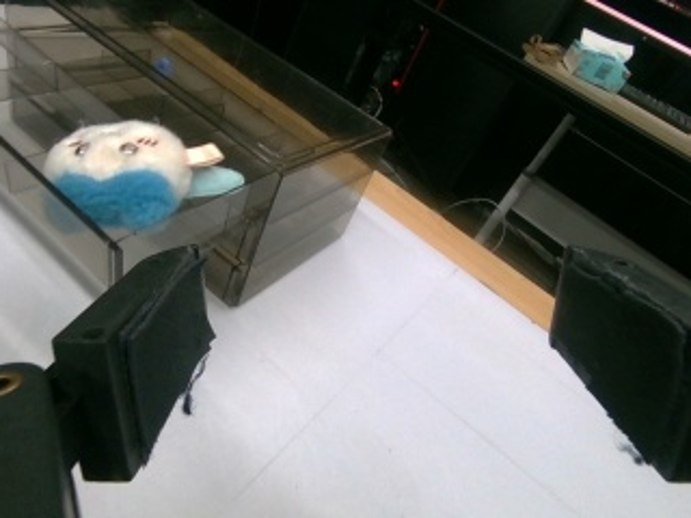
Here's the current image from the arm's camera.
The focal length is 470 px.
viewer distance to the plush toy seen at (126,175)	0.20 m.
camera range to the spot at pixel (476,167)	1.70 m.
distance from camera to the spot at pixel (335,61)	1.57 m.
depth of the spot at pixel (98,63)	0.32 m.
far object the spot at pixel (78,134) vs the spot at pixel (614,346)	The spot at pixel (78,134).
